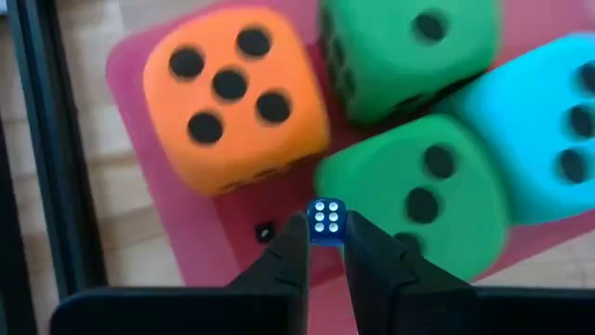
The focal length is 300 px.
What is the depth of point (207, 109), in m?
0.14
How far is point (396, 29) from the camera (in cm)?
14.5
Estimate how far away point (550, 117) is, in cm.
14.1
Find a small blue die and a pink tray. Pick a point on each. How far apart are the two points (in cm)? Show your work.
Small blue die: at (325, 210), depth ~ 10.4 cm
Pink tray: at (218, 249), depth ~ 21.6 cm
Offset in the image plane ~ 8.0 cm
Depth offset = 21.6 - 10.4 = 11.2 cm
Straight-line distance = sqrt(offset in the image plane**2 + depth offset**2) = sqrt(8.0**2 + 11.2**2) = 13.8 cm
